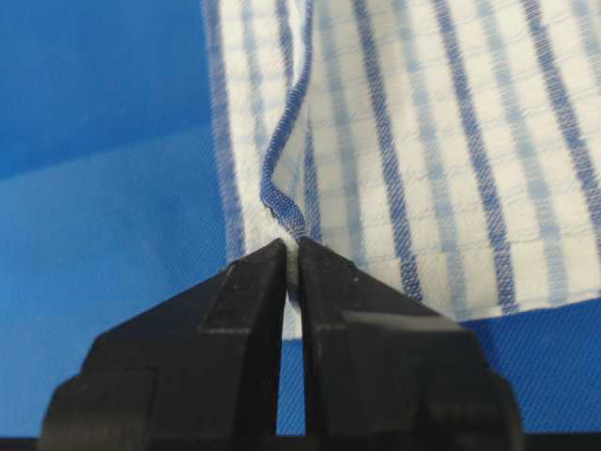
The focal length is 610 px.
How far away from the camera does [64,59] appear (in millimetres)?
242

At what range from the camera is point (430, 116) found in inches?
7.67

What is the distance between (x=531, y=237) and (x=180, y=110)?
0.422 ft

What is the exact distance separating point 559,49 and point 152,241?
0.485 feet

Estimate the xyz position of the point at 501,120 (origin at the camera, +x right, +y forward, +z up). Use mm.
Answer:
(65, 192, 36)

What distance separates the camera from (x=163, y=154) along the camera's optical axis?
0.221 metres

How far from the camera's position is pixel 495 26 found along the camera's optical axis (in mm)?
197

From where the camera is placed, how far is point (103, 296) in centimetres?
21.0

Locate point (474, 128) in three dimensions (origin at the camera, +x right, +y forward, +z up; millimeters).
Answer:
(56, 193, 33)

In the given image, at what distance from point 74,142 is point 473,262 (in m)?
0.151

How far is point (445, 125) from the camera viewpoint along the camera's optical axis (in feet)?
0.636

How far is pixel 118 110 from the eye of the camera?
231 mm

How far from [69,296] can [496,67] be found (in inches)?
6.39

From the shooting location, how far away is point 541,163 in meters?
0.188

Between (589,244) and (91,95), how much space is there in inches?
7.20

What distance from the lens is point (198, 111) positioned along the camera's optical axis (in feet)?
0.724

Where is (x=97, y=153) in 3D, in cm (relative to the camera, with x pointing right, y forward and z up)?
(-7.4, 22.7, 3.0)

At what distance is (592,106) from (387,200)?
0.069 meters
